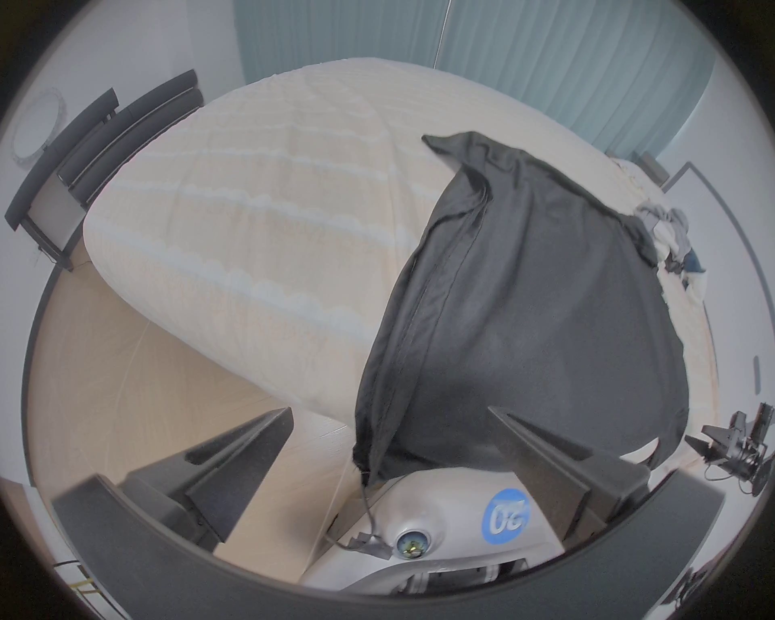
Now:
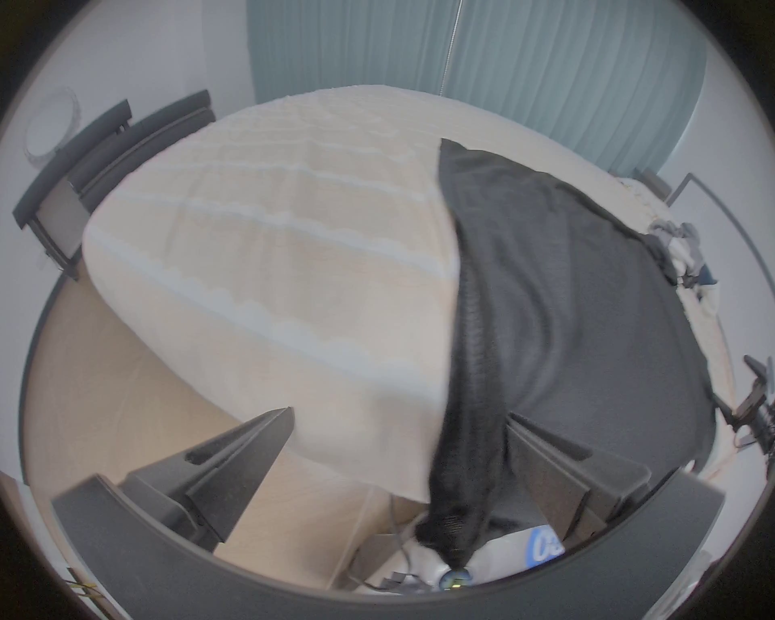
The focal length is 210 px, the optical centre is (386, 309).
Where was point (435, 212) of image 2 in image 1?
[393, 190]
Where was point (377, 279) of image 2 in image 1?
[335, 248]
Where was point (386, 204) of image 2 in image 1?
[351, 184]
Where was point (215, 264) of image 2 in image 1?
[209, 241]
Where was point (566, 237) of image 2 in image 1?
[526, 212]
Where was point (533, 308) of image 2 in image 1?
[470, 272]
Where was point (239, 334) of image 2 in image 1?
[228, 293]
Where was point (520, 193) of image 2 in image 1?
[487, 170]
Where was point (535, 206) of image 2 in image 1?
[500, 182]
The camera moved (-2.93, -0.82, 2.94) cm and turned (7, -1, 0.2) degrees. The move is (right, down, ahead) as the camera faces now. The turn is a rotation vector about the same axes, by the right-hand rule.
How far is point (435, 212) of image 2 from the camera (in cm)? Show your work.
Match in image 1: (393, 190)
Lens distortion: too large to triangulate
Estimated depth ≈ 15.6 cm
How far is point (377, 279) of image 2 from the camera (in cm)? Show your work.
Match in image 1: (335, 248)
Lens distortion: small
With the camera's turn undone = (335, 248) rotated by (-7, 1, -0.2) degrees = (340, 275)
Parallax in x = 340 - 377 = -37 px
Pixels from centre = 340 - 386 = -46 px
Depth = (focal length · move right - pixels from centre · move ahead) / parallax = (210 · (-2.93) - (-46) · 2.94) / (-37) = (-615.3 - (-135.24)) / (-37) = -480.06 / (-37) = 13.0 cm
